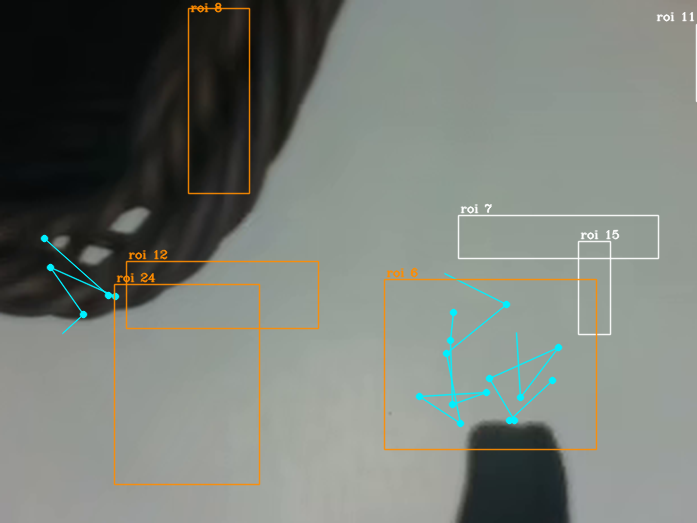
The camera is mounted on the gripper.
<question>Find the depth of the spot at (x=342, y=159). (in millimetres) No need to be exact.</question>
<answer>279</answer>
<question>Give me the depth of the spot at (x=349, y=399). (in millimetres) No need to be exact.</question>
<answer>288</answer>
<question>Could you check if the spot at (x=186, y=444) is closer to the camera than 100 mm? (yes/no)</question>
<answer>No</answer>
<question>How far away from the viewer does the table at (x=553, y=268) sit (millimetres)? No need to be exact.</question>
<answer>276</answer>
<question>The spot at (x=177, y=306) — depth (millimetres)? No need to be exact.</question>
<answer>290</answer>
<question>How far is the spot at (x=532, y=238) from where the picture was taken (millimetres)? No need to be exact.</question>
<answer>276</answer>
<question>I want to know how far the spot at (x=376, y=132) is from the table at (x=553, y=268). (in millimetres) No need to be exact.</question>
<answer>53</answer>
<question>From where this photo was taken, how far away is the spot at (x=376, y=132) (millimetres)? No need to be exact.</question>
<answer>277</answer>
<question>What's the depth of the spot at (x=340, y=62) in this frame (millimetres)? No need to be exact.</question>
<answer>275</answer>
